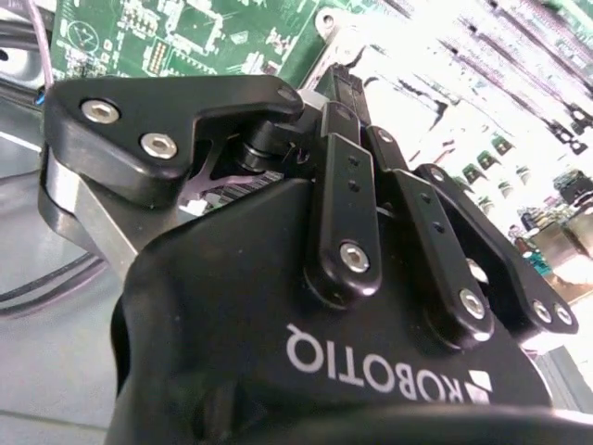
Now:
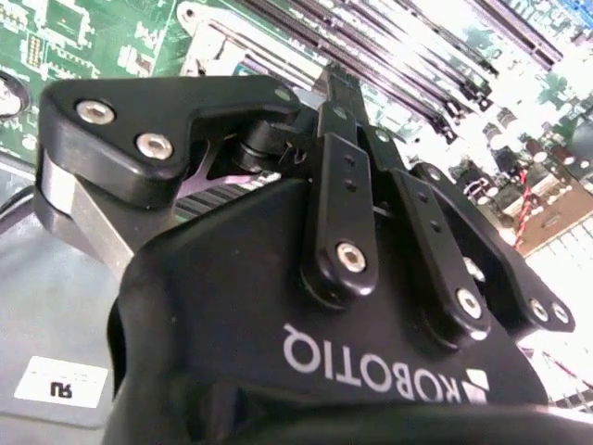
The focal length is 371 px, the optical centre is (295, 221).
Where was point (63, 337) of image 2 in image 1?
hidden
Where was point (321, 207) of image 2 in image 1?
on the gripper
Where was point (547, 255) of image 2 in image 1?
out of view
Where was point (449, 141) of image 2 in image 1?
[577, 152]
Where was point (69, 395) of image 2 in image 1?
hidden
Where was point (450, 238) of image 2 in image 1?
on the gripper
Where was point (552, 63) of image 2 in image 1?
out of view
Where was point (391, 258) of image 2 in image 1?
on the gripper
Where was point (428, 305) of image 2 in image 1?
on the gripper
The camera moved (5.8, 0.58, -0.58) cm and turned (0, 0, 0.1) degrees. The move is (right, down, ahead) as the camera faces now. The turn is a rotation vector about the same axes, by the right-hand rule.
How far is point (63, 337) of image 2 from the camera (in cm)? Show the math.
Match in image 1: hidden, so can't triangulate
Estimated depth ≈ 16.2 cm
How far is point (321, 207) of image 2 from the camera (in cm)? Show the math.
Match in image 1: it moves with the camera, so can't triangulate
Estimated depth ≈ 7.2 cm
